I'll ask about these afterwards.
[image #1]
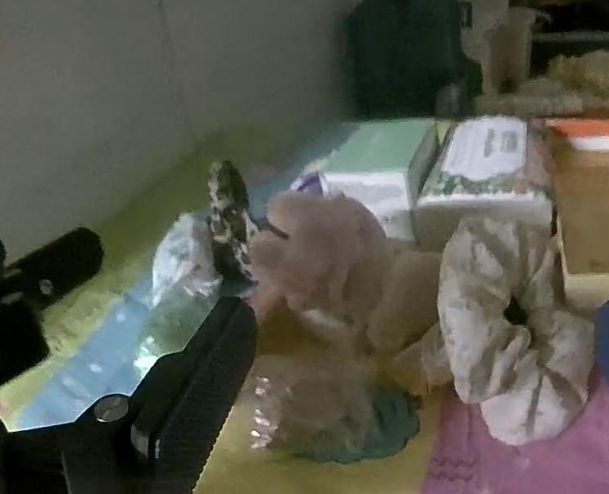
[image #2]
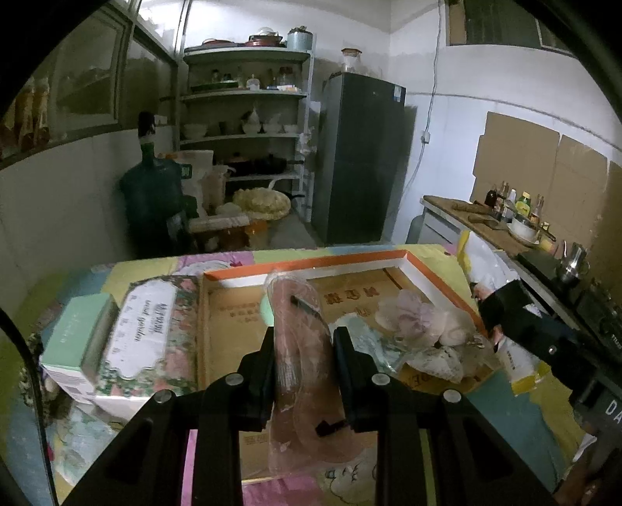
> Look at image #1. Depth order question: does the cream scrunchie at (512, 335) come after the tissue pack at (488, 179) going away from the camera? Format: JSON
{"result": false}
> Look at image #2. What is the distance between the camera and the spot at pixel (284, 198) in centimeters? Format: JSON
{"result_cm": 115.3}
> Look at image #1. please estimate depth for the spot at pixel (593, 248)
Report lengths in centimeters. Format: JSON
{"result_cm": 29.1}
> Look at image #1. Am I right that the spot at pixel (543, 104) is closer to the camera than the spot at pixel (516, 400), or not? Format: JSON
{"result": false}
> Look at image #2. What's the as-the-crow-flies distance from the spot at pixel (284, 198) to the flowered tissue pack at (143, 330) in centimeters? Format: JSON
{"result_cm": 108.2}
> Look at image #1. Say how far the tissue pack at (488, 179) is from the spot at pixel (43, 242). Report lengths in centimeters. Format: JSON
{"result_cm": 41.1}
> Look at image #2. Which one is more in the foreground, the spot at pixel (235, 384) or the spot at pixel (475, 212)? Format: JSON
{"result": "spot at pixel (235, 384)"}
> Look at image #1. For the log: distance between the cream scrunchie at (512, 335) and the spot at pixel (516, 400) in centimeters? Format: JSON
{"result_cm": 2.9}
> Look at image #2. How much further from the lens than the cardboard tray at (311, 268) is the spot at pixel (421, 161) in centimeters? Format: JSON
{"result_cm": 137.1}
